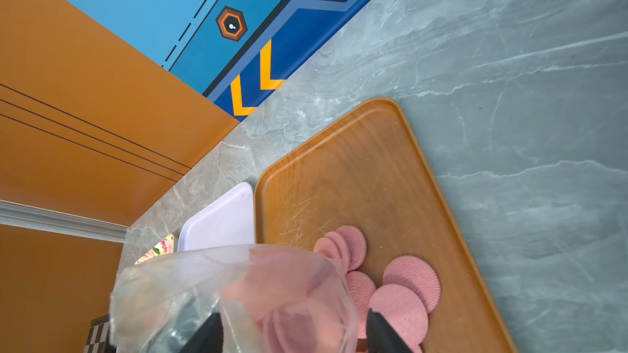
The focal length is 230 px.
* **TCP to the brown tray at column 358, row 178 along tool axis:** 17.3 cm
* **the brown tray left-right relation to gripper:** right
